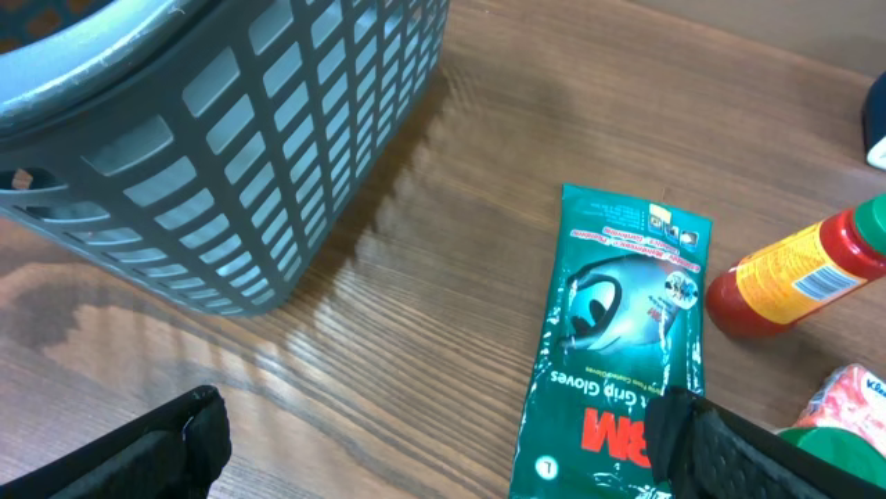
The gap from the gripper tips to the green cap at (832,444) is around 30 centimetres.
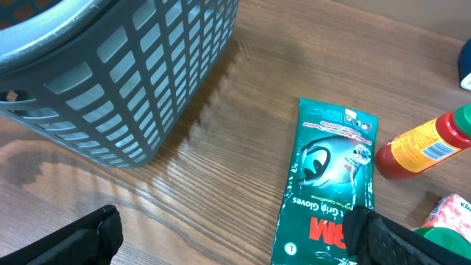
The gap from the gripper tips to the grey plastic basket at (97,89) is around 14 centimetres.
